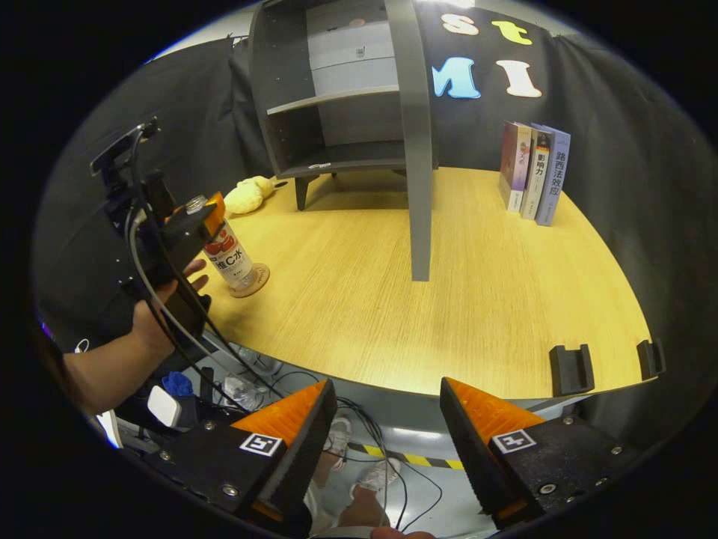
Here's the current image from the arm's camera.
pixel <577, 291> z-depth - 26.2 centimetres.
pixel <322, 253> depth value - 43.6 centimetres.
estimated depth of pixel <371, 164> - 43.8 centimetres.
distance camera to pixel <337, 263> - 40.9 centimetres.
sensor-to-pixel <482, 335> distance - 26.0 centimetres.
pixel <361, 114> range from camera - 61.4 centimetres.
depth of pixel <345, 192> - 62.3 centimetres.
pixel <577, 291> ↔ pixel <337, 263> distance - 41.4 centimetres.
